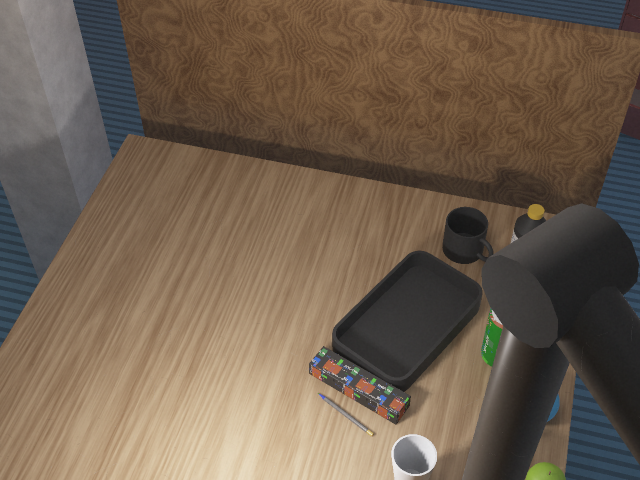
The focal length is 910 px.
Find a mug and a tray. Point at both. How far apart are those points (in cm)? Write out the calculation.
Mug: at (466, 227), depth ≈ 191.9 cm
Tray: at (407, 319), depth ≈ 179.0 cm
Difference across the image ≈ 22.7 cm
Depth difference = 191.9 − 179.0 = 12.9 cm
Distance = √(difference across the image² + depth difference²) = √(22.7² + 12.9²) = 26.1 cm
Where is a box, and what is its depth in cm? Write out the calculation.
Pixel: (359, 385)
Edge pixels: (314, 358), (405, 411)
Apparent size = √((405 − 314)² + (411 − 358)²) = 105 px
Real size ≈ 19.4 cm
Distance from the camera = focal length × real size ÷ apparent size = 910 × 19.4 ÷ 105 = 168.1 cm
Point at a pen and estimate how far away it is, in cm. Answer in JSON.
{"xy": [347, 415], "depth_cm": 164.7}
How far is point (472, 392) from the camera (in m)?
1.685
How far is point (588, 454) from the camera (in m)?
2.519
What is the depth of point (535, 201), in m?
2.084
